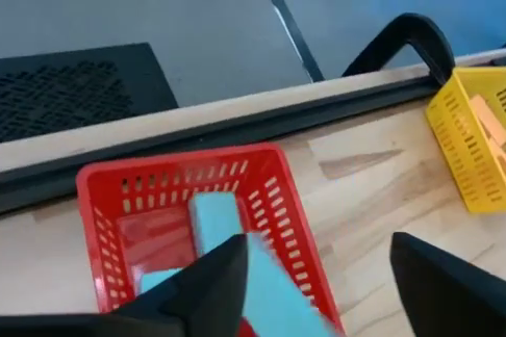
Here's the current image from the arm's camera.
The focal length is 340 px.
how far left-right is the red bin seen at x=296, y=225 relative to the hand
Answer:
0.6 cm left
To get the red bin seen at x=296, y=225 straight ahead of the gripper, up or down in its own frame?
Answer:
down
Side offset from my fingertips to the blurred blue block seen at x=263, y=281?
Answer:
2.5 cm left
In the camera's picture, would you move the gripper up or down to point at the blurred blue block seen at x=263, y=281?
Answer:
down
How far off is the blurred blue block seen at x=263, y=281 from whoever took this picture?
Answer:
19.3 cm
